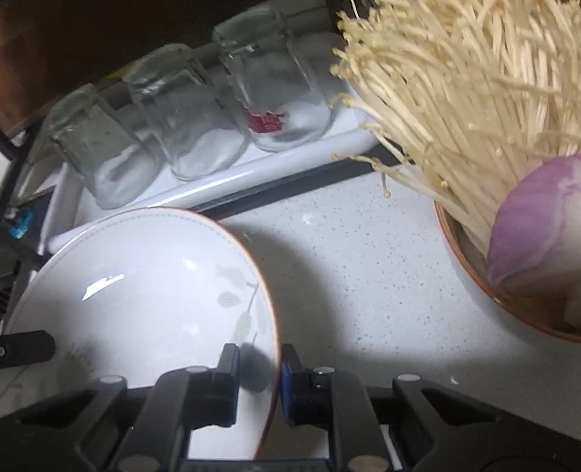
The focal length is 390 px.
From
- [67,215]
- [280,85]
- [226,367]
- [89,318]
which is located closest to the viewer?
[226,367]

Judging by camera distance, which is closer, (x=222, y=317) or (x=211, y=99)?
(x=222, y=317)

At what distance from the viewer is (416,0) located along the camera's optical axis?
0.12 m

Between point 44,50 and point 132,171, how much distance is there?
0.12m

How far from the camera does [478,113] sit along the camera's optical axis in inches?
4.71

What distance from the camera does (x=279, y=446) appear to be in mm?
163

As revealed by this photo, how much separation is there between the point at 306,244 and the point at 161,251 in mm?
82

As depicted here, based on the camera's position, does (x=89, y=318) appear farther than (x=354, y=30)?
Yes

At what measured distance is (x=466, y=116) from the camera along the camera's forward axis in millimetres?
121

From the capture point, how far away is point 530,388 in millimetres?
149

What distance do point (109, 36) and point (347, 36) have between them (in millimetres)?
168

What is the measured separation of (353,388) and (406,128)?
0.09m

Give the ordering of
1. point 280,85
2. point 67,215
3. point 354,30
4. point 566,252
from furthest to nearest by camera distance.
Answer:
point 67,215
point 280,85
point 354,30
point 566,252

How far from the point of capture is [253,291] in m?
0.16

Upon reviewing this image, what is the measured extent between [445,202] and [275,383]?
8.8 cm

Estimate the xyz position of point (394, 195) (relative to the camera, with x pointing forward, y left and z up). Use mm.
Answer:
(228, -62, 25)

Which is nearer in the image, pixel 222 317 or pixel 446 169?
pixel 446 169

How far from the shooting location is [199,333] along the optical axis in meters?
0.18

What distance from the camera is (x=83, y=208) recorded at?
304mm

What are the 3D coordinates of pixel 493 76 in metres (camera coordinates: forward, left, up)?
(0.115, -0.071, 0.056)

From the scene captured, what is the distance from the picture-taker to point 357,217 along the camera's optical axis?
22.7cm

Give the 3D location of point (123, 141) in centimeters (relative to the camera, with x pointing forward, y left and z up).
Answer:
(28.0, 12.9, 7.5)

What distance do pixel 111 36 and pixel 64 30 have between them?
3.5 cm
